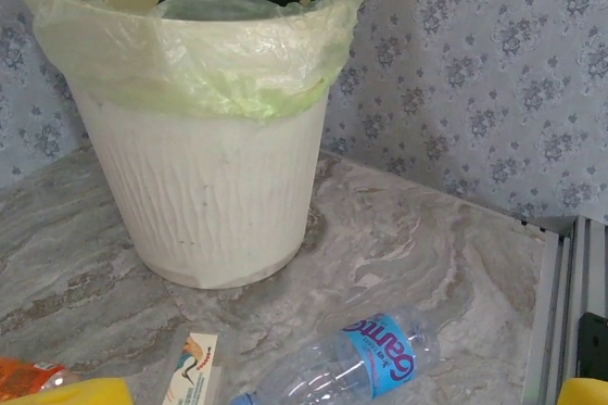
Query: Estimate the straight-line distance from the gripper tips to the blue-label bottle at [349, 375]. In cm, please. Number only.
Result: 28.7
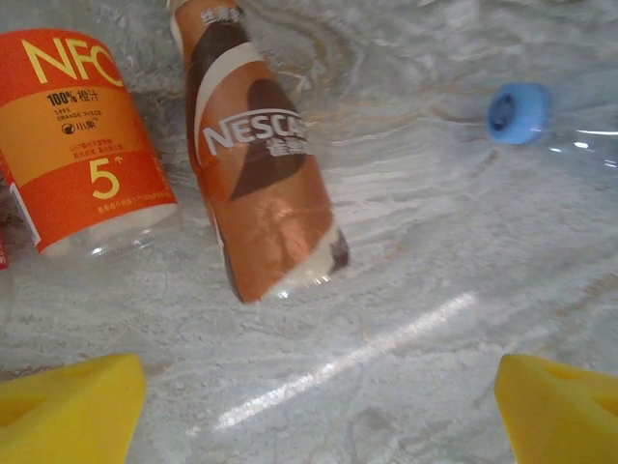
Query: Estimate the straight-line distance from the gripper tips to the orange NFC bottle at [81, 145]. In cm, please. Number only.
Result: 12.0
